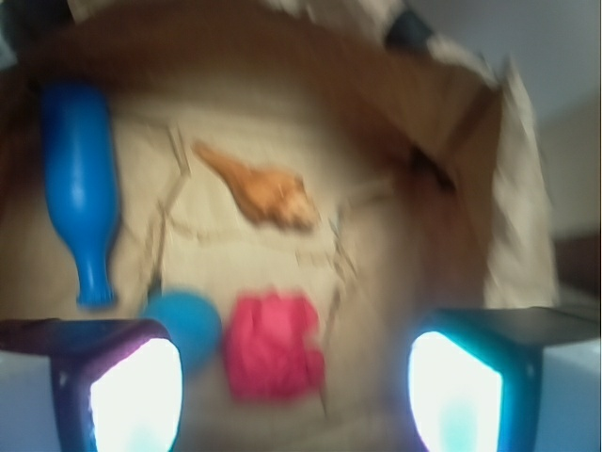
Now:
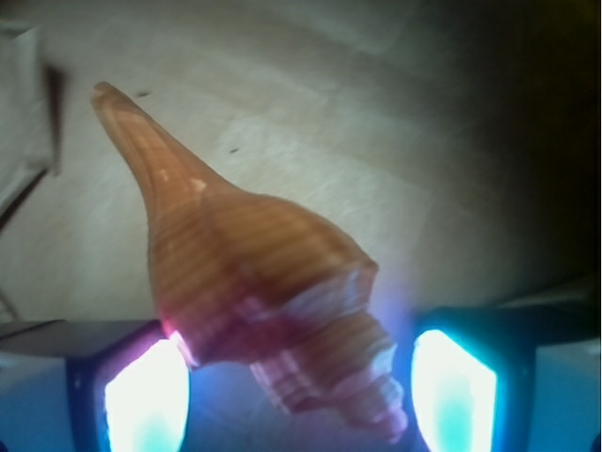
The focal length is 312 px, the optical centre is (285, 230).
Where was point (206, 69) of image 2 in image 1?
[234, 128]
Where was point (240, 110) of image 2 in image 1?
[250, 140]
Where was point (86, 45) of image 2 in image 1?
[186, 126]
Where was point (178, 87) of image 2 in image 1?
[226, 136]
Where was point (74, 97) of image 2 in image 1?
[189, 147]
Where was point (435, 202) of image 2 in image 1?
[323, 157]
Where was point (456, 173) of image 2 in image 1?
[329, 145]
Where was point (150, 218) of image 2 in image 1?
[230, 183]
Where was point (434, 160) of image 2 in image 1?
[320, 143]
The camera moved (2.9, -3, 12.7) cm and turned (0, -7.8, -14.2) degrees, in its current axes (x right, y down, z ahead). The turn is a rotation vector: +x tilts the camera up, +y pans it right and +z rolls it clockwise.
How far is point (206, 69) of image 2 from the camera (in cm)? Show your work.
Match in image 1: (234, 128)
Lens distortion: small
Without the rotation = (234, 128) rotated by (0, 7.8, 14.2) degrees = (303, 125)
Parallax in x = 303 - 206 = 97 px
Pixels from centre = 303 - 285 = 18 px
Depth = (focal length * move right - pixels from centre * move ahead) / parallax = (312 * 2.9 - 18 * 12.7) / 97 = (904.8 - 228.6) / 97 = 676.2 / 97 = 7.0 cm
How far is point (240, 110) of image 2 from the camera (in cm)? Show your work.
Match in image 1: (250, 140)
Lens distortion: small
Without the rotation = (250, 140) rotated by (0, 7.8, 14.2) degrees = (315, 140)
Parallax in x = 315 - 240 = 75 px
Pixels from centre = 315 - 285 = 30 px
Depth = (focal length * move right - pixels from centre * move ahead) / parallax = (312 * 2.9 - 30 * 12.7) / 75 = (904.8 - 381) / 75 = 523.8 / 75 = 7.0 cm
